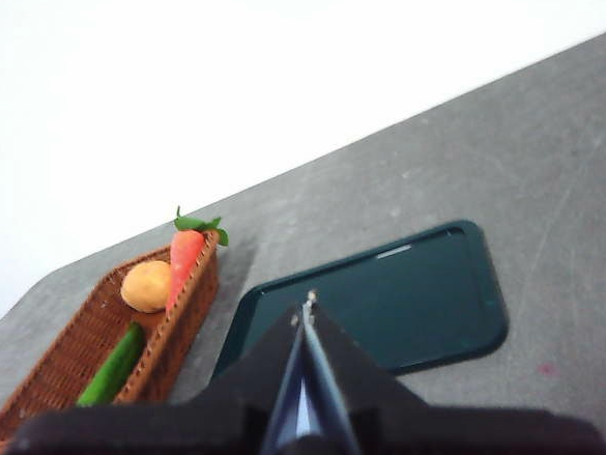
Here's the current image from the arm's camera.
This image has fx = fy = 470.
[request] The spot at (464,49) — depth?
[reply] approx. 668 millimeters
[request] Compare the depth of the spot at (130,137) and the spot at (269,300). Which is farther?
[reply] the spot at (130,137)
[request] Please determine how far apart the pepper located at (116,365) and the spot at (269,300) are.
[reply] approx. 173 millimeters
[request] Please verify whether the lens is less than 1000 millimeters from the pepper located at (116,365).
[reply] yes
[request] Relative to the camera, is the spot at (605,358) nearer than the spot at (18,314)?
[reply] yes
